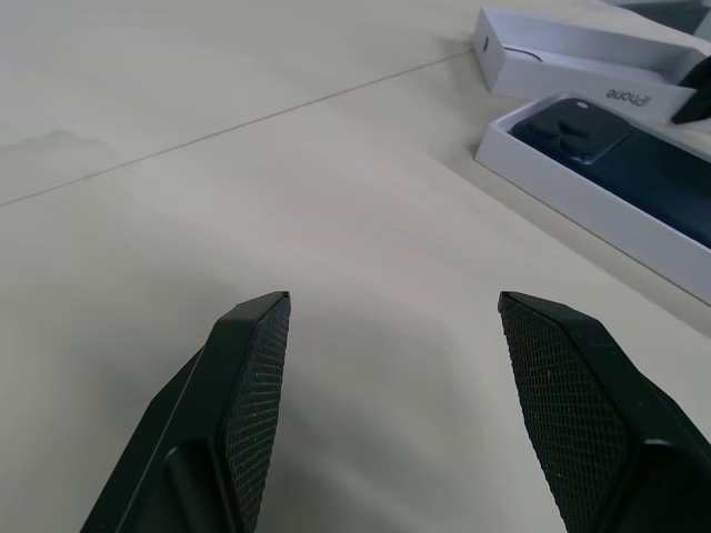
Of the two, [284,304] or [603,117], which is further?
[603,117]

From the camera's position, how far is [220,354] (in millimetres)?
69

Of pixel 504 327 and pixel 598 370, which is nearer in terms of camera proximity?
pixel 598 370

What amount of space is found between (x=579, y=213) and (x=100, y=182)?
23.2cm

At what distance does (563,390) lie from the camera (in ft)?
0.24

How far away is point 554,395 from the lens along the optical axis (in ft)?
0.25

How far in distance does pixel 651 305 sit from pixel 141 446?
21.2 centimetres

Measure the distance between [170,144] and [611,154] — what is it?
233 millimetres

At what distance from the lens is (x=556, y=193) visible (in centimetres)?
22.9

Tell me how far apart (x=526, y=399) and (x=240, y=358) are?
5.8cm

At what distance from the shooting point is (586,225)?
22.6 cm

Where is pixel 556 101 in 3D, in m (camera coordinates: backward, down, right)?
(-0.275, -0.107, 0.127)

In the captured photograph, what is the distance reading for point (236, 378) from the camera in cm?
6.5

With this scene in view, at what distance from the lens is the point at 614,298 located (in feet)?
0.64

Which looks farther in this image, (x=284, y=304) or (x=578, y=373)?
(x=284, y=304)

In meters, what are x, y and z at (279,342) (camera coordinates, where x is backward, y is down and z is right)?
(-0.090, 0.015, -0.016)

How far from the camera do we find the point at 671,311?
0.637 ft

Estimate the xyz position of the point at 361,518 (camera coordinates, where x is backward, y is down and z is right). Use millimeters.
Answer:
(-114, 66, 1)

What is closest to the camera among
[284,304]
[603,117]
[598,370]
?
[598,370]

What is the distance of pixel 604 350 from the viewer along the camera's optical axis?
0.226ft

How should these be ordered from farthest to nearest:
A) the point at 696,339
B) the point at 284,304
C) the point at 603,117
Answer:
the point at 603,117 > the point at 696,339 > the point at 284,304
